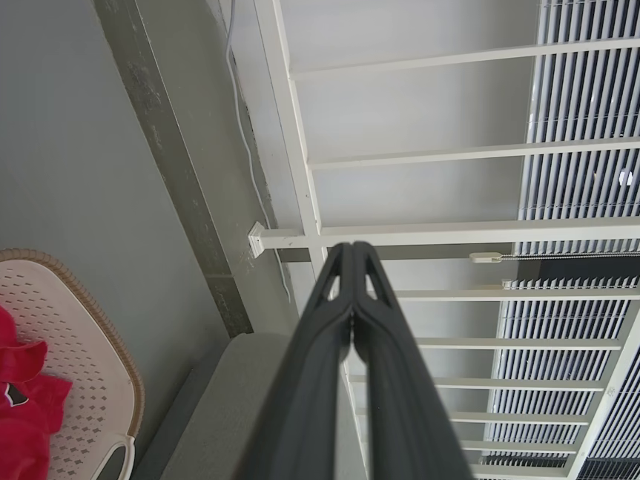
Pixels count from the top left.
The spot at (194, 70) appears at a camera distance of 72.1 cm.
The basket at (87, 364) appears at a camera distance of 46.0 cm.
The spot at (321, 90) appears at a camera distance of 95.3 cm.
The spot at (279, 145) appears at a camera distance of 104.0 cm.
